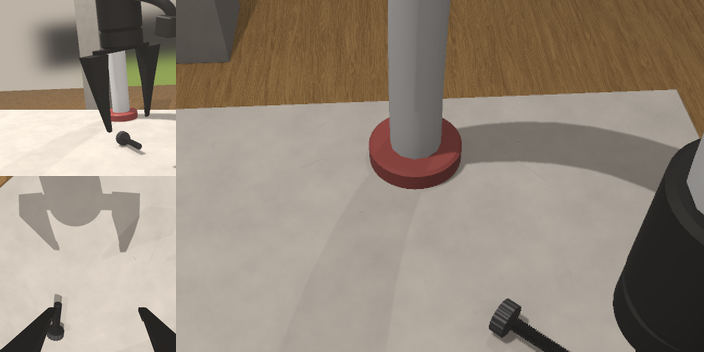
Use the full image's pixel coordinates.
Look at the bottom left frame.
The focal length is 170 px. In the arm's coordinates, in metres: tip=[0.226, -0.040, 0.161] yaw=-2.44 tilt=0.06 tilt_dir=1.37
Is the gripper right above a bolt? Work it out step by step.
Bolt: at (55, 329)
Spot straight below the gripper: (100, 275)
Offset right in the image ≈ -0.069 m
Offset up in the image ≈ -0.087 m
Image right, in the arm's axes = (cos(yaw), sin(yaw)) = (cos(-2.44), sin(-2.44)) = (-0.764, -0.645)
Image up, in the arm's axes = (-sin(yaw), cos(yaw)) = (0.645, -0.764)
Move = offset right × image right + offset up × image up = -0.069 × (-0.764, -0.645) + (-0.087) × (0.645, -0.764) = (-0.003, 0.111) m
Target = tip + move = (0.226, -0.040) + (-0.003, 0.111) = (0.223, 0.071) m
Distance to move = √((-0.003)² + 0.111²) = 0.111 m
Lined up (within 0.02 m)? 0.111 ≥ 0.02, so no
